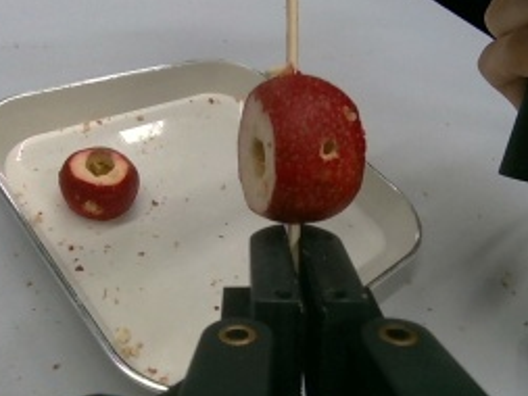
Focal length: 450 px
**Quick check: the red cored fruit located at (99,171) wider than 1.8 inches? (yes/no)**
no

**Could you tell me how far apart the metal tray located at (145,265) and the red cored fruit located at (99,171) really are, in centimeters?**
Approximately 4.1 centimeters.

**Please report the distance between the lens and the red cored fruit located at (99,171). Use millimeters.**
Roughly 175 millimeters.

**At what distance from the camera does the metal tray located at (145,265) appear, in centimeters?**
Its depth is about 17.0 centimeters.

